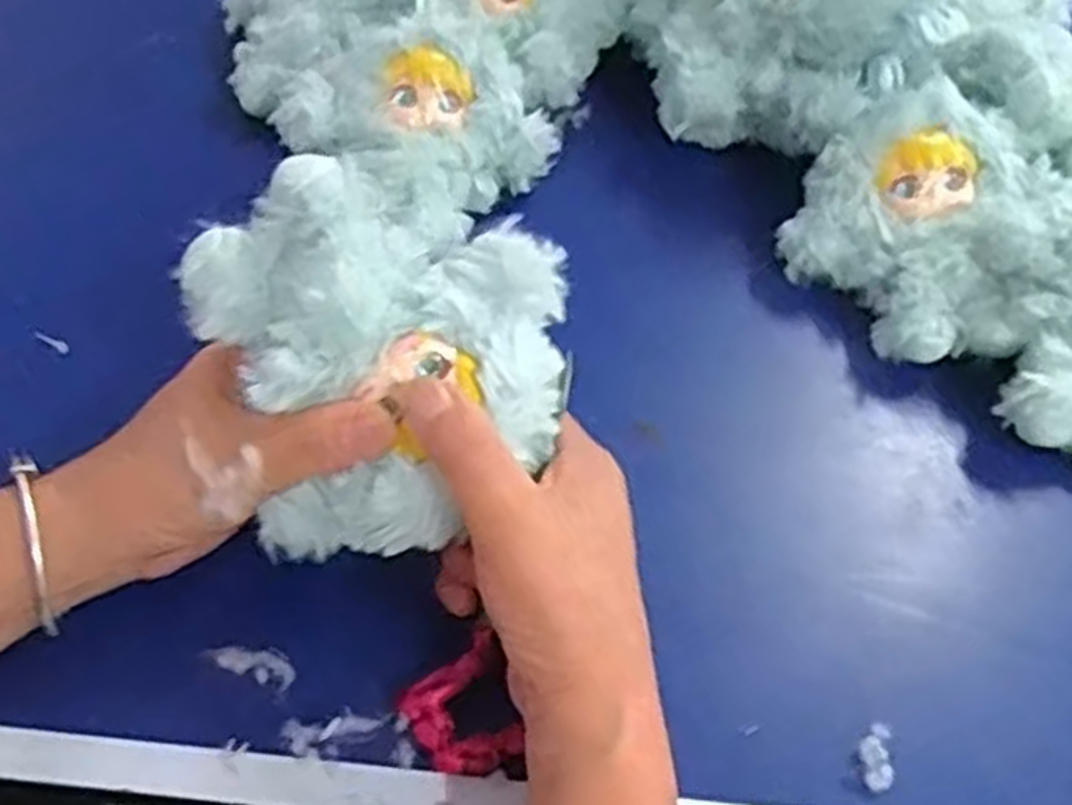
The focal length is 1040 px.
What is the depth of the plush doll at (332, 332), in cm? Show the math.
Endpoints: (327, 154), (327, 559)
Physical span ≈ 14.0 cm
Span in pixels = 559 - 154 = 405 px
Depth = focal length · physical span / span in pixels = 1040 · 14.0 / 405 = 36.0 cm
